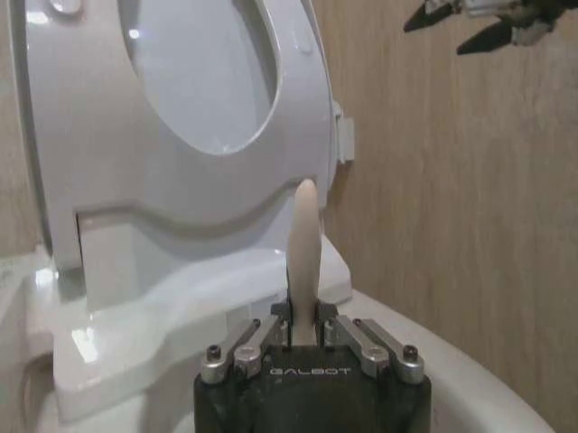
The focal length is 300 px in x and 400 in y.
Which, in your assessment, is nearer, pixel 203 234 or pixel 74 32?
pixel 74 32

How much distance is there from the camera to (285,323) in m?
0.169

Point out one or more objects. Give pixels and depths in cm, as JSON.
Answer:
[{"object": "raised lid", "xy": [181, 118], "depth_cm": 41.0}, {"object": "stick", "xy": [304, 262], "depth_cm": 17.9}]

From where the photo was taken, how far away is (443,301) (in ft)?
2.096

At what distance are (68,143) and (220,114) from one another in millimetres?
207

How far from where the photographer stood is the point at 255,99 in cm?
47.4

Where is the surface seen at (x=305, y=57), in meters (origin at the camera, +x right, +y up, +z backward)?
(0.021, 0.192, -0.447)

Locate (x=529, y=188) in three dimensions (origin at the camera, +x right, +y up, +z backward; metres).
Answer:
(0.406, 0.044, -0.493)

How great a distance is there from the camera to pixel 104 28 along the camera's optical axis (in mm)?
310

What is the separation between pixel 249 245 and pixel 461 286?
1.504 feet

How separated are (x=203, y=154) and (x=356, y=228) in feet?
1.858

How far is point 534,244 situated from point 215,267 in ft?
1.736

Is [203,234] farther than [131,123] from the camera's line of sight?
Yes

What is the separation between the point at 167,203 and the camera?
34.9 centimetres

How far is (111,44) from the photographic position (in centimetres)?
31.0

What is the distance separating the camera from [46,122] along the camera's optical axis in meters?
0.267

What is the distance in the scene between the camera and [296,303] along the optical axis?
181 mm
